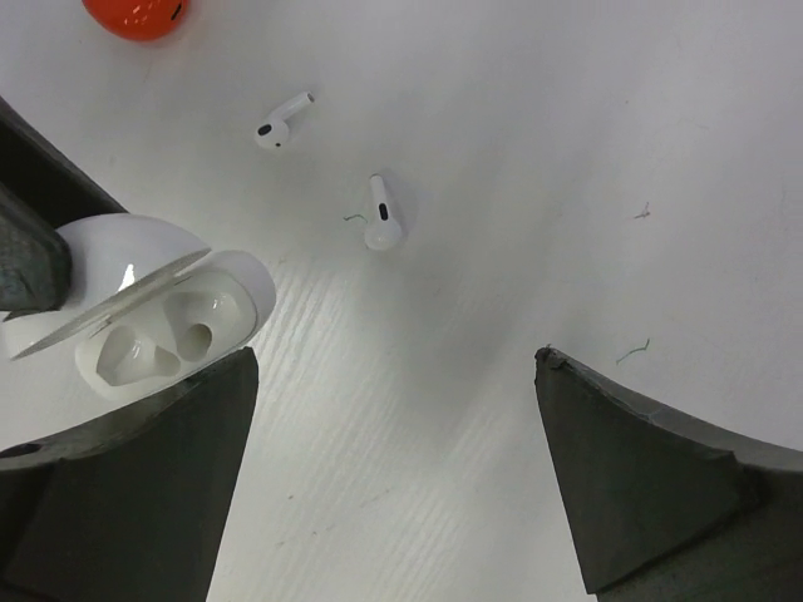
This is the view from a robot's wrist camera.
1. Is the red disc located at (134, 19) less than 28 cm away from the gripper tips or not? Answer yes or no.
Yes
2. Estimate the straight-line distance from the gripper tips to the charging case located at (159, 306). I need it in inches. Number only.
2.7
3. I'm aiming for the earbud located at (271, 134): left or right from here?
left
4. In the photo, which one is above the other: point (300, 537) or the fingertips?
The fingertips
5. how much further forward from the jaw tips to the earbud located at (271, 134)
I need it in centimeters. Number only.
10.8
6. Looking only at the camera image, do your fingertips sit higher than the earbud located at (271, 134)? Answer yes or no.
No
